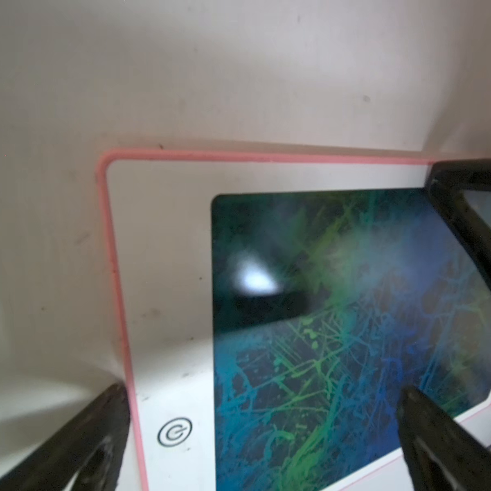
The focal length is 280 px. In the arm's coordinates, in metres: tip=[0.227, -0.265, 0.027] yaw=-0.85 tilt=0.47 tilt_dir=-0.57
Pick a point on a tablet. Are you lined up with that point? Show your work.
Tablet: at (303, 293)
Spot straight below the gripper: (244, 366)
Error right in the image ≈ 0.025 m
Error up in the image ≈ 0.025 m
Image right, in the arm's axes = (cos(yaw), sin(yaw)) = (cos(-0.85), sin(-0.85)) = (0.660, -0.751)
Image up, in the arm's axes = (-sin(yaw), cos(yaw)) = (0.751, 0.660)
Move = error right · image right + error up · image up = 0.025 · (0.660, -0.751) + 0.025 · (0.751, 0.660) = (0.035, -0.002) m
Goal = tip + move = (0.227, -0.265) + (0.035, -0.002) = (0.262, -0.267) m
Distance to move = √(0.035² + (-0.002)²) = 0.035 m
Lined up (within 0.02 m)? 0.035 ≥ 0.02, so no
